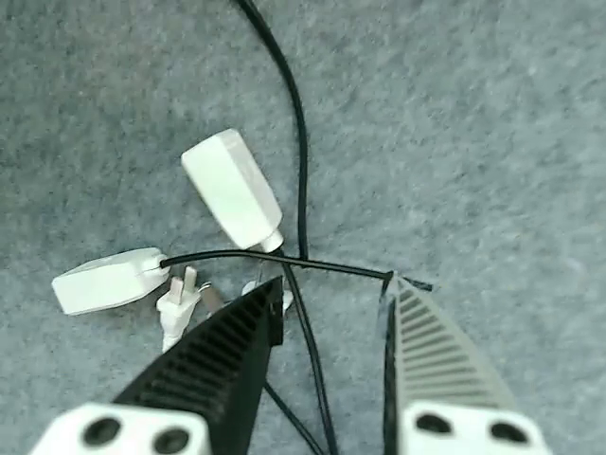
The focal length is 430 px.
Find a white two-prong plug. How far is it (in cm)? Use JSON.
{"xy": [175, 305], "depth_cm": 20.7}
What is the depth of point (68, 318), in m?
0.24
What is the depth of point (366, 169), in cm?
19.2
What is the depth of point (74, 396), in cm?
25.9
